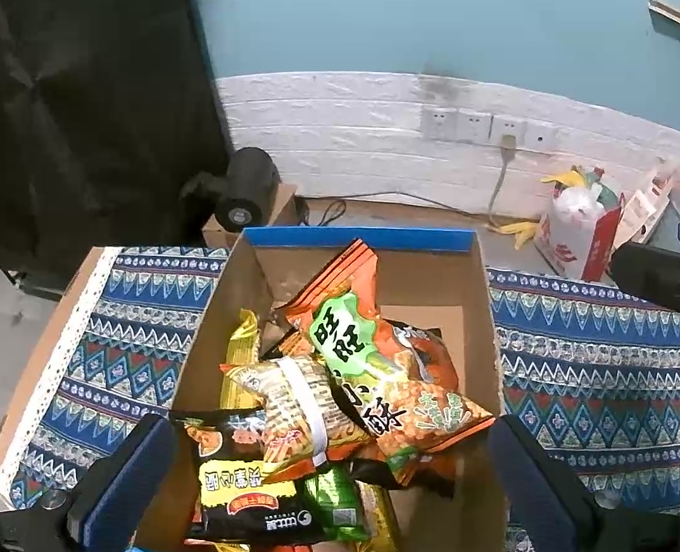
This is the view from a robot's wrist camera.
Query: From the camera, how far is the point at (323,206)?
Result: About 43.9 in.
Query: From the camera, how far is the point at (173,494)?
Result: About 9.1 in.
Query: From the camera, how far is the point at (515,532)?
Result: About 9.9 in.
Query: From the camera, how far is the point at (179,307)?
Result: About 18.0 in.
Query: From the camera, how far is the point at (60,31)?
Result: About 15.1 in.
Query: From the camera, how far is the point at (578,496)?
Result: About 2.5 in.
